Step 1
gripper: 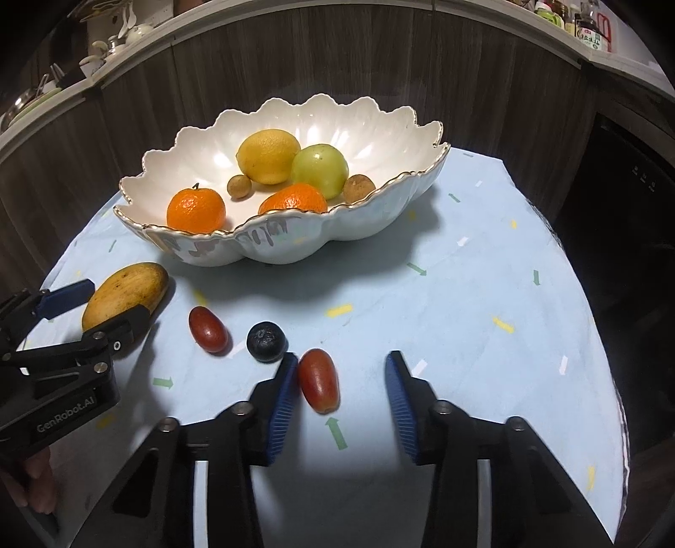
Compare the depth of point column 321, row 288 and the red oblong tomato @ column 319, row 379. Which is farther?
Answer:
point column 321, row 288
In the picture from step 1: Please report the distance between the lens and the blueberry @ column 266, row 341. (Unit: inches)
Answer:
5.0
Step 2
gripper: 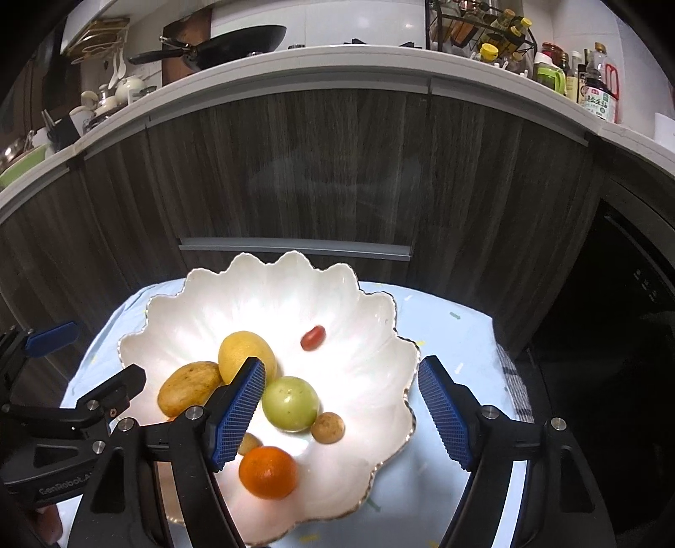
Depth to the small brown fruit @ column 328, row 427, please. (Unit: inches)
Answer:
7.4
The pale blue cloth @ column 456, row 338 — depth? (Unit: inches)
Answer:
10.8
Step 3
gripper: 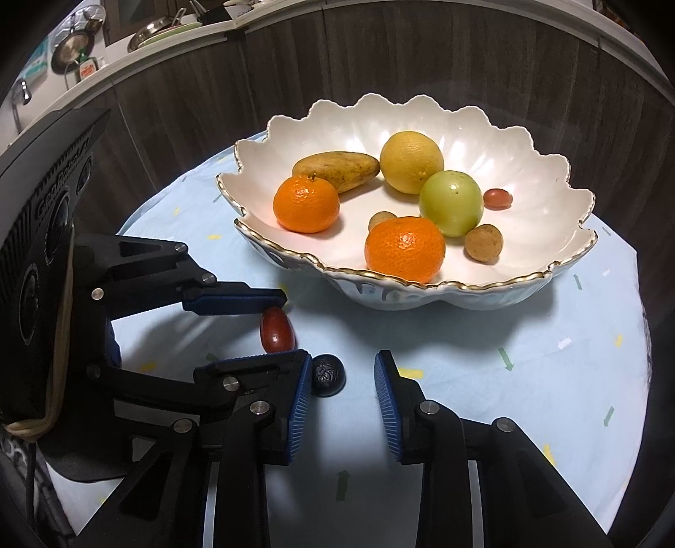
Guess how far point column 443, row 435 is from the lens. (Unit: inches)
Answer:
2.5
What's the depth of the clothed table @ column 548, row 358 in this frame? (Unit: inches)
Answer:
4.7
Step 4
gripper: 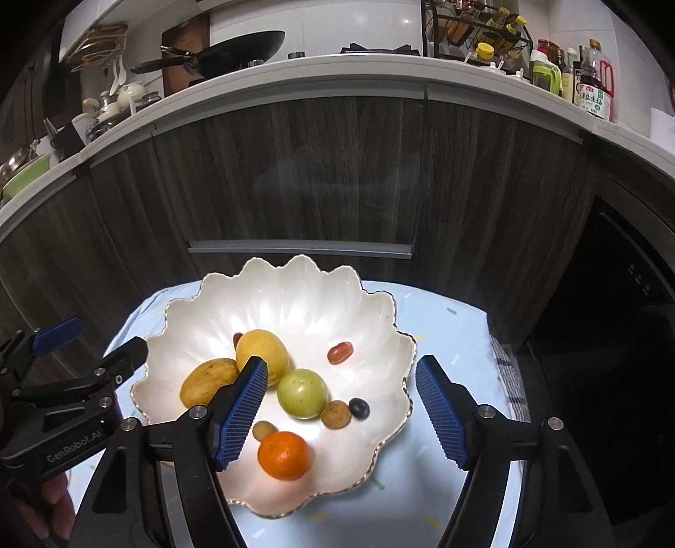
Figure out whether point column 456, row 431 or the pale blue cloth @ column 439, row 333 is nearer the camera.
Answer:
point column 456, row 431
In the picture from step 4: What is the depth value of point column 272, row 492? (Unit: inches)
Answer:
6.3
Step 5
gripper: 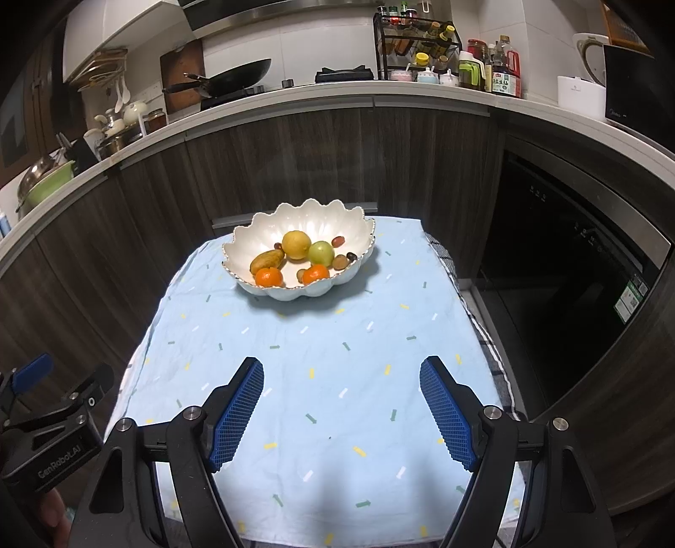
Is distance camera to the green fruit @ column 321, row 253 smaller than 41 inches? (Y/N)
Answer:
Y.
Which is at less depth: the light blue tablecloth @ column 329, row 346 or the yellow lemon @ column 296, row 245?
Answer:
light blue tablecloth
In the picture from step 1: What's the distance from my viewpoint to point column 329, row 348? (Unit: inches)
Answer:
5.3
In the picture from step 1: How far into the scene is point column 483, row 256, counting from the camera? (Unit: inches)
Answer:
6.7
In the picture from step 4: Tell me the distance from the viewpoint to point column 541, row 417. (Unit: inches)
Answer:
18.9
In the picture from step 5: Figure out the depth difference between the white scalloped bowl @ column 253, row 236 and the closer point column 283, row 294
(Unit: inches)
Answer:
5.9
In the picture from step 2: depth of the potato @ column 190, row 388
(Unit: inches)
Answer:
7.7
